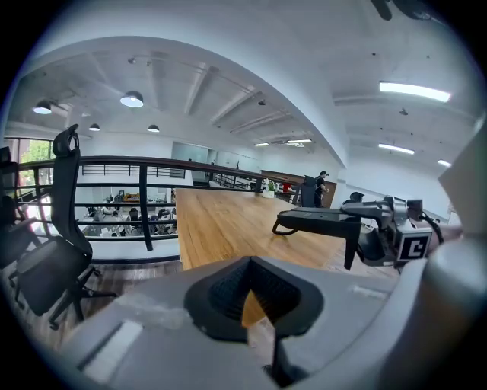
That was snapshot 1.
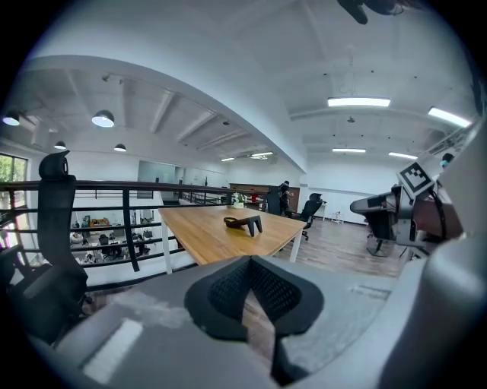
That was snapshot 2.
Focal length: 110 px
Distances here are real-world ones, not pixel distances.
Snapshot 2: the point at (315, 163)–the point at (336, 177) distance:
44.0 inches
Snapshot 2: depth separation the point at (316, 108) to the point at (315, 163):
87.9 inches
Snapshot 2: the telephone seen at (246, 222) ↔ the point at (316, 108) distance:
144.5 inches
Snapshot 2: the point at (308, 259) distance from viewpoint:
62.1 inches
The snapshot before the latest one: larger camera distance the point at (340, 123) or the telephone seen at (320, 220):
the point at (340, 123)
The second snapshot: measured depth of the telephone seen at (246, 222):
23.9 inches
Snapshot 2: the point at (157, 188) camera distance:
37.7 inches
